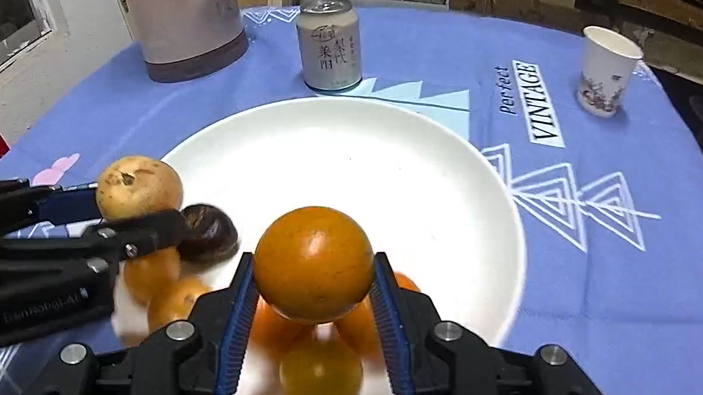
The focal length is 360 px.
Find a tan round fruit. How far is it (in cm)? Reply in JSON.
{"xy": [136, 186], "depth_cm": 15.9}
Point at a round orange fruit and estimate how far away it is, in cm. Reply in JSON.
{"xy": [312, 260], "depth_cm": 10.2}
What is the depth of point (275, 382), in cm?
16.5
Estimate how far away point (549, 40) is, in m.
0.435
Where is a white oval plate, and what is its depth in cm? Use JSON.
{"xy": [430, 202], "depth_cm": 24.4}
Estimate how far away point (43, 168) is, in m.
0.348
